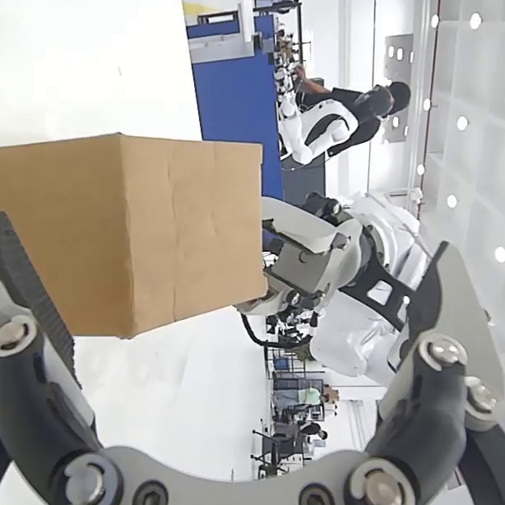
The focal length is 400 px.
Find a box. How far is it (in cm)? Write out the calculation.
Location: (139, 234)
Edges: (103, 136), (110, 335)
Span in the image = √((110 - 103)² + (335 - 136)²) = 199 px
True span ≈ 8.3 cm
Distance from the camera = focal length · true span / span in the image = 400 · 8.3 / 199 = 16.7 cm
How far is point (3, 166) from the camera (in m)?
0.163
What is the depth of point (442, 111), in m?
7.029
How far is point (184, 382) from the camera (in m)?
0.503
